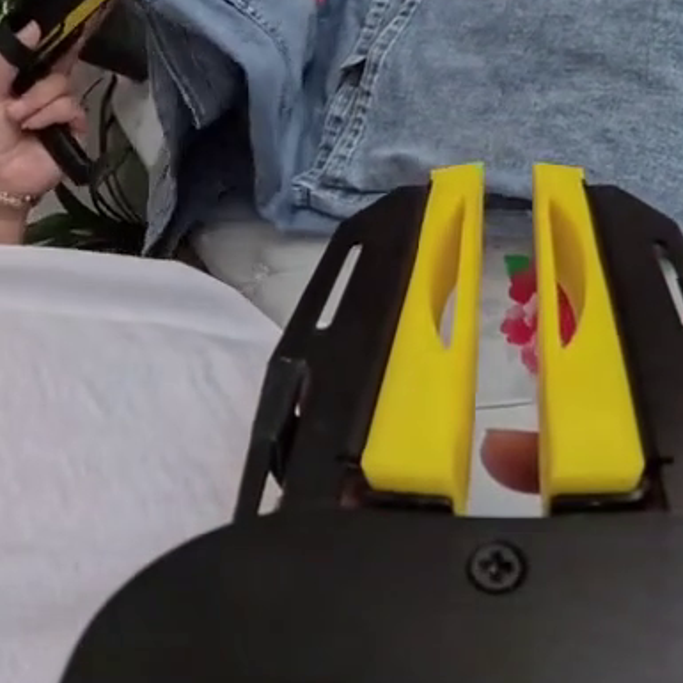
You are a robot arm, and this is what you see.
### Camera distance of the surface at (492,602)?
Depth: 0.051 meters.

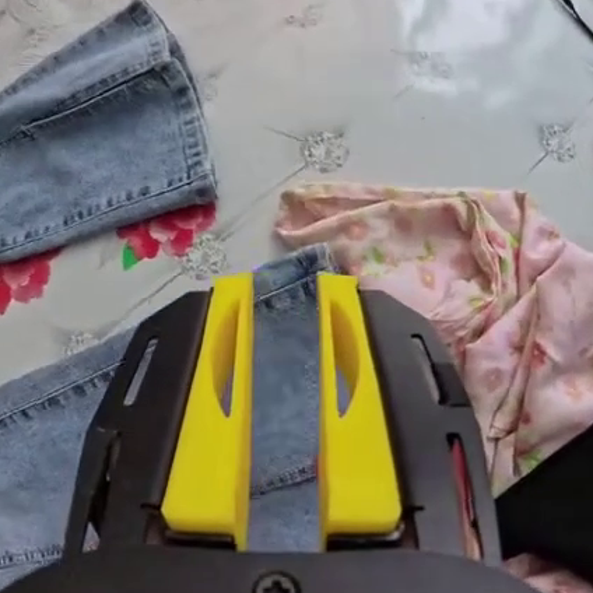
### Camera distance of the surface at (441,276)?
Depth: 0.355 meters.

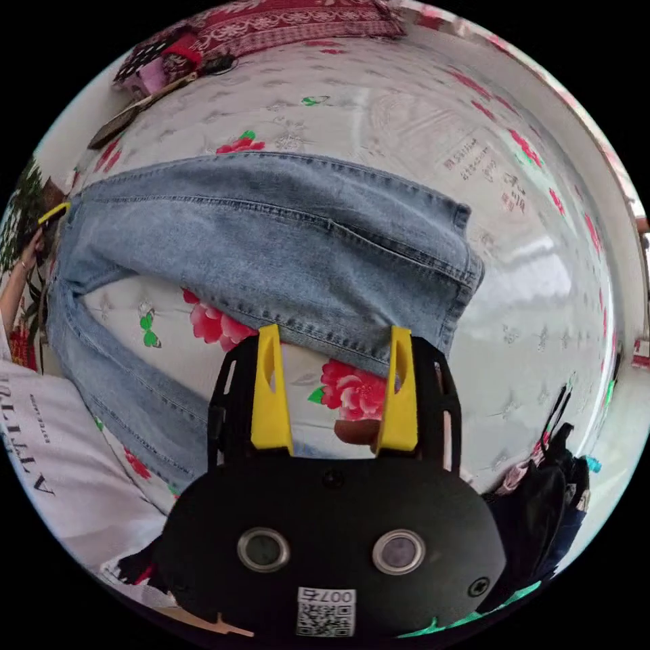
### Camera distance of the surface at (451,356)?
Depth: 0.234 meters.

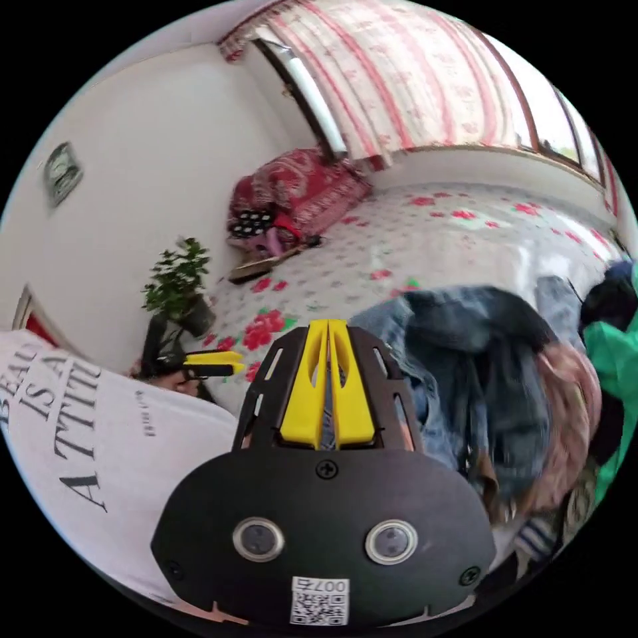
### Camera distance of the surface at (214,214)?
Depth: 1.765 meters.

